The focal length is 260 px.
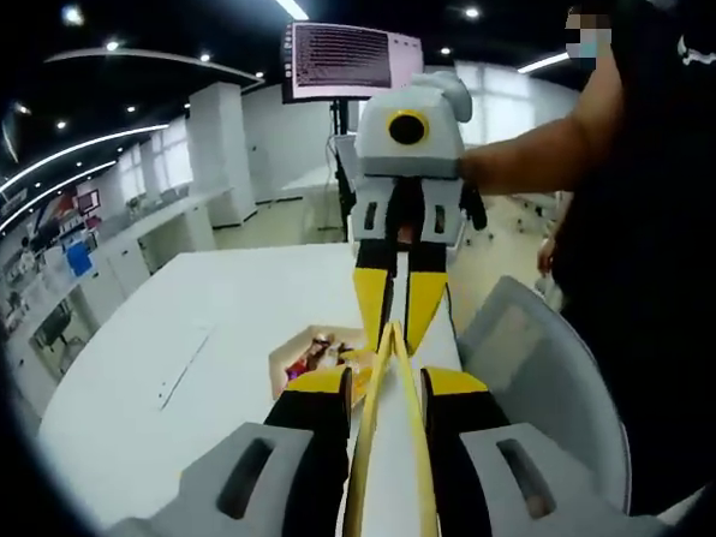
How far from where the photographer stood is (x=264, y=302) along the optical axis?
0.656 meters

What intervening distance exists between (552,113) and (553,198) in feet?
9.831

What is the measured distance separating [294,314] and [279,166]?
473.5cm

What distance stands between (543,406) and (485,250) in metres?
2.334

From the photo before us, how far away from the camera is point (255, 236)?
3482 millimetres

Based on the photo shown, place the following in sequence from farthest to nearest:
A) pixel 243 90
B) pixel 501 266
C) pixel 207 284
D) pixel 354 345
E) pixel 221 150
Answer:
pixel 243 90
pixel 221 150
pixel 501 266
pixel 207 284
pixel 354 345

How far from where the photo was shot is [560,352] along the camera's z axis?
242 mm

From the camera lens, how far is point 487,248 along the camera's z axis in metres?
2.349

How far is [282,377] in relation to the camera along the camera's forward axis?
1.390ft

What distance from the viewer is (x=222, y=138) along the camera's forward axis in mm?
3416

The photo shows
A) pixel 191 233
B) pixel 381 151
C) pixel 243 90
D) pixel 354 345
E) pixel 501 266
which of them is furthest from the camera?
pixel 243 90

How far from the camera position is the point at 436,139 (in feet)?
0.501

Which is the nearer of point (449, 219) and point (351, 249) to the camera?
point (449, 219)

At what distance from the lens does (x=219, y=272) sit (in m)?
0.852

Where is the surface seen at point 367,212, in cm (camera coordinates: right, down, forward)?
(0.6, -4.2, 18.7)

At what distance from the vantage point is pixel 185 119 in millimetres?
3666

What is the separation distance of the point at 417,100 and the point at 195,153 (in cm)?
496.5

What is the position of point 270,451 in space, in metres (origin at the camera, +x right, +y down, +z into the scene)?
(-0.026, 0.052, 0.056)

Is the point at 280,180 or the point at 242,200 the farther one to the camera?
the point at 280,180

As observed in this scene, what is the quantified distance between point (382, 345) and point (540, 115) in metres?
5.815

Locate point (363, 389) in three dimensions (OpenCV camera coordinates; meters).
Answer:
(0.005, 0.198, 0.383)

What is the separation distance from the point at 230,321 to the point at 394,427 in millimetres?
479
